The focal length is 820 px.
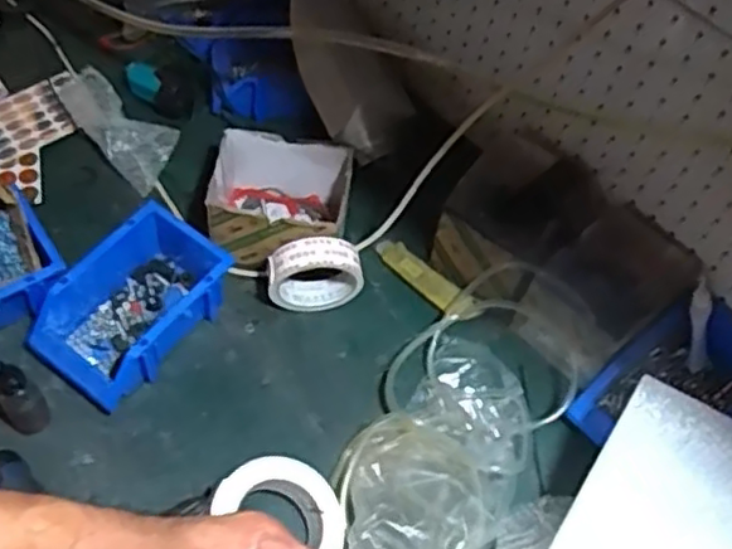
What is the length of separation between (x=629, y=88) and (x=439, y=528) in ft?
1.437

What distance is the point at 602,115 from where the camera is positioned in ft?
2.692

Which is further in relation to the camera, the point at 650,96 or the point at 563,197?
the point at 563,197

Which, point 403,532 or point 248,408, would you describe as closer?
point 403,532

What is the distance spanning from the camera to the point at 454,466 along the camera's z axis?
0.729 metres

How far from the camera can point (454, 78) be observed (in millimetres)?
959

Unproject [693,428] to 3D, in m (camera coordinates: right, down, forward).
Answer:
(0.255, 0.120, 0.655)

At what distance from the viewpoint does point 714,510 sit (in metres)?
0.643

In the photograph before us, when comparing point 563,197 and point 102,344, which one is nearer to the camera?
point 102,344

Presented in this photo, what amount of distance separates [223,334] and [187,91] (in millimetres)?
321

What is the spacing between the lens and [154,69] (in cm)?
95.2

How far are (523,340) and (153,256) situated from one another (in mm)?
396

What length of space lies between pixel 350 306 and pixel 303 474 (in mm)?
209

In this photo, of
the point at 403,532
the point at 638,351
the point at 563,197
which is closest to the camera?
the point at 403,532

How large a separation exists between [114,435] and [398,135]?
0.440 metres

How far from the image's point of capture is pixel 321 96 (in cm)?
97.3

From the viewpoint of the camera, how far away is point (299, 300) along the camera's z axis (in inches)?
33.58

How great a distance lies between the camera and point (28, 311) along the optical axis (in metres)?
0.787

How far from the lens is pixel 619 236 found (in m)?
0.892

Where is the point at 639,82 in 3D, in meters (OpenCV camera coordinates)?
(0.249, -0.176, 0.764)

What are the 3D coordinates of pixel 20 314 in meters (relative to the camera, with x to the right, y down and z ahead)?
(-0.340, 0.039, 0.785)

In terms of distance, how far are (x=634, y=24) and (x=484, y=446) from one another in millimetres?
397

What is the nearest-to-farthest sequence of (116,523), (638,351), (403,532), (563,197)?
(116,523), (403,532), (638,351), (563,197)
